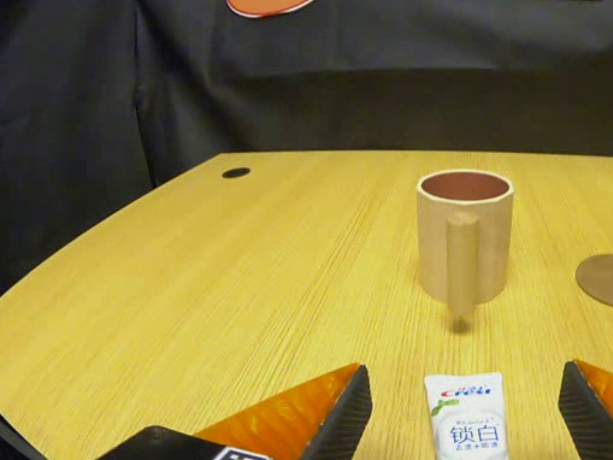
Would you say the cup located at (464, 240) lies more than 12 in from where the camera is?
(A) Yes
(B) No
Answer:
B
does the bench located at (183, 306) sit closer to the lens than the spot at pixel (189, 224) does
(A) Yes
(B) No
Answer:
A
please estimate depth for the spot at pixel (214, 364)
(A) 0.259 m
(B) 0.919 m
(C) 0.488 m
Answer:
A
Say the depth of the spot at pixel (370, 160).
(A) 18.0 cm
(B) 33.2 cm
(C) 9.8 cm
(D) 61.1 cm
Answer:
D
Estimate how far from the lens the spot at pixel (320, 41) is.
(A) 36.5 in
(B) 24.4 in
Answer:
B
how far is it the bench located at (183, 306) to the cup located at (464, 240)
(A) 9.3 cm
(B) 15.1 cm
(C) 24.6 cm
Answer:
C
